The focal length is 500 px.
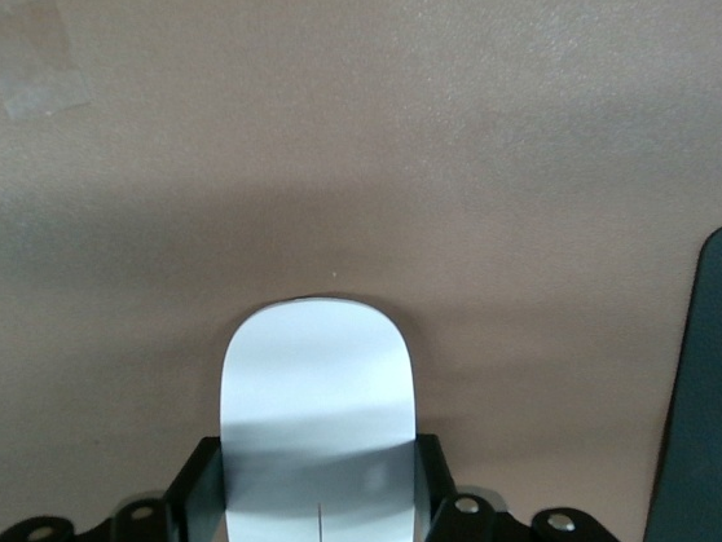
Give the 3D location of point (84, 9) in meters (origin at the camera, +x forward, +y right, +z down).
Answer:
(0.135, -0.076, -0.072)

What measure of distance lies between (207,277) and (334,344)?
0.145ft

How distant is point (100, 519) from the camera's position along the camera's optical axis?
16.9cm

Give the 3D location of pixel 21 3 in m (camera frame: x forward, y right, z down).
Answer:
(0.133, -0.092, -0.073)

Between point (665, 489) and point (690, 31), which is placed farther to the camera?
point (665, 489)

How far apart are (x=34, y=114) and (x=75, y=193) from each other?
0.079 feet

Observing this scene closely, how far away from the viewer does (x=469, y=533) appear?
10.4 centimetres

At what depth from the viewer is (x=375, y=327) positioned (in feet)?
0.489

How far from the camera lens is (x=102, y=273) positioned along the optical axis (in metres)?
0.151

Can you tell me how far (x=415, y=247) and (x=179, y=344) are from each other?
0.080m

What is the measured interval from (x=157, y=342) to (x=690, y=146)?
175 mm

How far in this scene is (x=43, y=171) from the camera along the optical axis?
0.143 metres

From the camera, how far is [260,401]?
0.147 metres

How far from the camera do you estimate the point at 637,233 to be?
15.8 centimetres

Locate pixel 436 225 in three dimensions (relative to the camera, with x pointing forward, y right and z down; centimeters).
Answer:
(15.4, 2.3, -1.4)

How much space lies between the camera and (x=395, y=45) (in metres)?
0.142

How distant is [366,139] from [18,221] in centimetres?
10.6

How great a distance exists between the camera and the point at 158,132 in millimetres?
143

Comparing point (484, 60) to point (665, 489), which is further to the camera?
point (665, 489)

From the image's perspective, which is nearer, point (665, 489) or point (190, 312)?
point (190, 312)

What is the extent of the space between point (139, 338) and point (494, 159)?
12.3 cm
